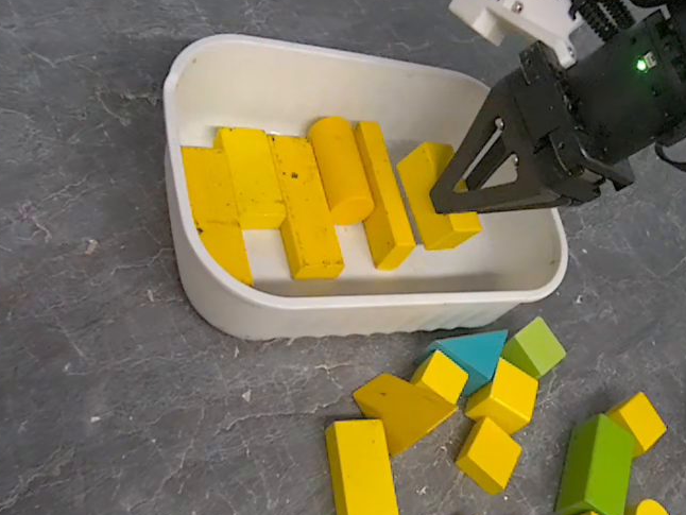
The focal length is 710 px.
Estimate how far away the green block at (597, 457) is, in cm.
43.2
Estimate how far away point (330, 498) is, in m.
0.38
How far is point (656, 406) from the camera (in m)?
0.52
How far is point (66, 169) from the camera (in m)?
0.39
